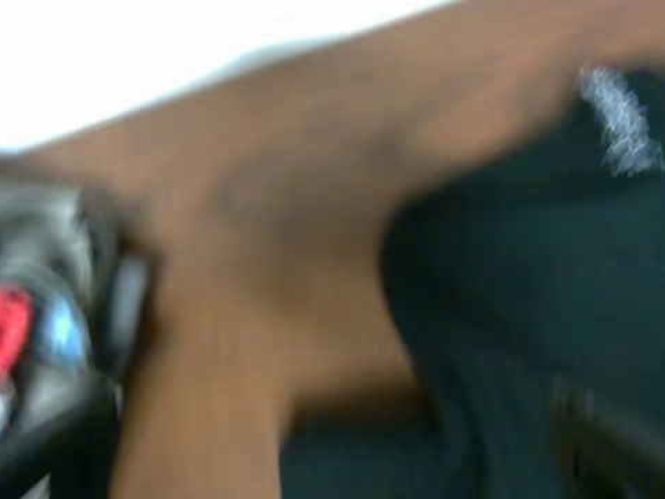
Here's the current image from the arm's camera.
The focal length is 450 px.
- forward gap from fingertips along the approach axis to the black garment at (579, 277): 15.1 centimetres
- the black garment lateral side vs the fingertips: Right
